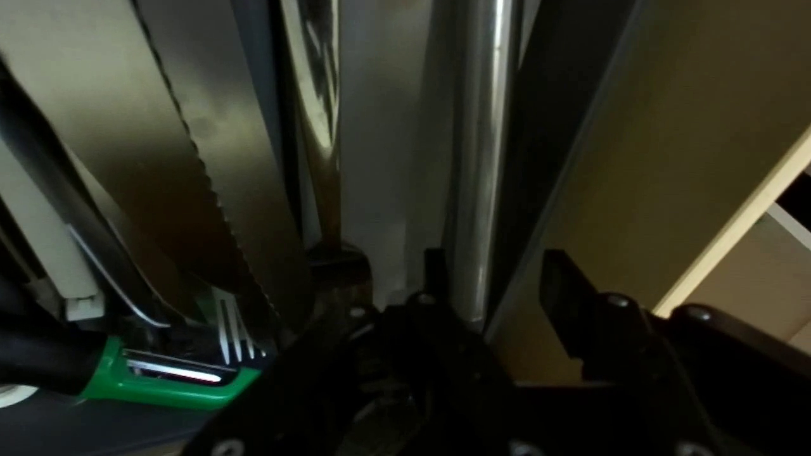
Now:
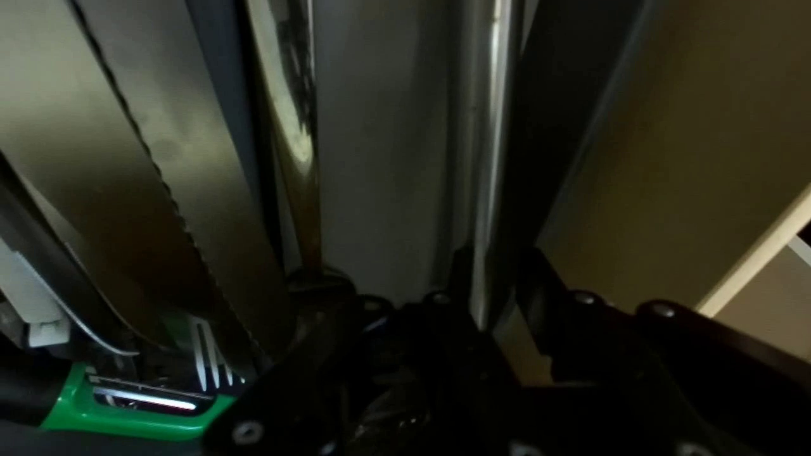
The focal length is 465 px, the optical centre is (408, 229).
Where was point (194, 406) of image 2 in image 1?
[218, 378]
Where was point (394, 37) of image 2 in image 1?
[411, 21]
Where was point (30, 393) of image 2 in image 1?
[70, 364]
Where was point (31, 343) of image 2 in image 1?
[70, 317]
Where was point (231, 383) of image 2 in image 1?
[253, 356]
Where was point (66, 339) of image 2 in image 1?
[101, 313]
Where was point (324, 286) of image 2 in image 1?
[341, 262]
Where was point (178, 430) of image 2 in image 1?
[205, 399]
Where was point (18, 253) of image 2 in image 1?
[69, 226]
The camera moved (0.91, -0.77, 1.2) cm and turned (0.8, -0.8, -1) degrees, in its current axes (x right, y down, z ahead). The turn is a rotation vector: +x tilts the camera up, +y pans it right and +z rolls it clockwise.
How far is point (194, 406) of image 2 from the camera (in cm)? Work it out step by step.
Same point in image 1: (218, 378)
Lens distortion: small
Corrected for the turn = (218, 378) rotated by (-0.8, 0.8, 1) degrees = (222, 381)
Shift in x = 222 - 194 = 28 px
Pixels from centre = 222 - 408 = -186 px
Depth = (focal length * move right - pixels from centre * move ahead) / shift = (465 * 0.91 - (-186) * 1.2) / 28 = (423.15 - (-223.2)) / 28 = 646.35 / 28 = 23.1 cm
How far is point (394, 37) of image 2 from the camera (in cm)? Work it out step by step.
Same point in image 1: (411, 21)
Lens distortion: small
Corrected for the turn = (411, 21) rotated by (-0.8, 0.8, 1) degrees = (421, 29)
Shift in x = 421 - 394 = 27 px
Pixels from centre = 421 - 408 = 13 px
Depth = (focal length * move right - pixels from centre * move ahead) / shift = (465 * 0.91 - 13 * 1.2) / 27 = (423.15 - 15.6) / 27 = 407.55 / 27 = 15.1 cm
